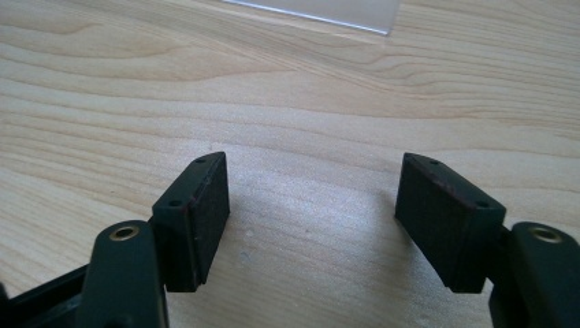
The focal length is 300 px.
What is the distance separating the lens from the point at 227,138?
120mm

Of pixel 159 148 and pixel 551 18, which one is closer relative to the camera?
pixel 159 148

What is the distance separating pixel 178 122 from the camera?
0.124 m

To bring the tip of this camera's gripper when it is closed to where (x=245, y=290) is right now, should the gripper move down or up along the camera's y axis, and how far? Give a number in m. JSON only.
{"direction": "down", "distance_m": 0.033}

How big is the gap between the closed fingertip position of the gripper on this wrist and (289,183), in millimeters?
9

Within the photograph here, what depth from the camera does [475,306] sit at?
0.299 ft

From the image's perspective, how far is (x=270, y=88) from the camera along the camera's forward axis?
13.3 centimetres

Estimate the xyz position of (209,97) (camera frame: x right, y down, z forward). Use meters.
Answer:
(-0.035, -0.029, 0.131)

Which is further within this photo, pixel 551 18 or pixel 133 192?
pixel 551 18

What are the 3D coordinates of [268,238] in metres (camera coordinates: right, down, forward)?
(-0.007, 0.025, 0.101)

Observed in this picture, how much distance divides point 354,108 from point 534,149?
0.073 metres

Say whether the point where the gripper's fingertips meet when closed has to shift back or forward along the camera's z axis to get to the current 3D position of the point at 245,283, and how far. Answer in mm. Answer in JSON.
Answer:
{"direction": "back", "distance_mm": 18}

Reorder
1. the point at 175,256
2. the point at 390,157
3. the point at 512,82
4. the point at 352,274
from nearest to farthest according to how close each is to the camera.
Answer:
the point at 175,256
the point at 352,274
the point at 390,157
the point at 512,82

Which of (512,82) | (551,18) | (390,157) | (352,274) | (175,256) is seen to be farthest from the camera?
(551,18)

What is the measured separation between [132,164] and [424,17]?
162mm

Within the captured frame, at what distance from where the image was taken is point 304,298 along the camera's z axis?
92 mm

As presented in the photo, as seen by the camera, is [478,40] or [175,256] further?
[478,40]

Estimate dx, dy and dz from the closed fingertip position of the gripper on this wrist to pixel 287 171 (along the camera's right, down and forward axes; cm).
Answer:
(-0.9, -0.4, 0.1)

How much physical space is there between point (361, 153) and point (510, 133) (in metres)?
0.065

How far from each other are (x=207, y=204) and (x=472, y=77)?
0.438 ft

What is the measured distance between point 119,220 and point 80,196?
0.063ft

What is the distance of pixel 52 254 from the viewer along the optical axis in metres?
0.098

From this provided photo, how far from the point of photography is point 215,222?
8.1 cm

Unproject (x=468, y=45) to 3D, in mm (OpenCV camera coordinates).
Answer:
(90, -59, 148)

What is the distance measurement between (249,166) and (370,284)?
59 mm

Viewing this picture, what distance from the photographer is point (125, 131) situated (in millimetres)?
122

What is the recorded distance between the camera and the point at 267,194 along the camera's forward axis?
10.9 cm
